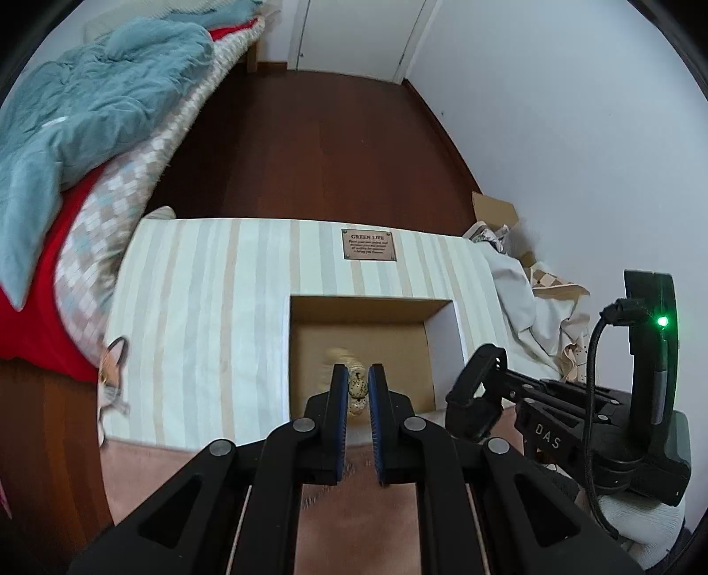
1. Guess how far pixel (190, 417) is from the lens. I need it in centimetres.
23.3cm
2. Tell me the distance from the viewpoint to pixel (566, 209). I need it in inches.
27.0in
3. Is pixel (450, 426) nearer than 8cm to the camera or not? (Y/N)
N
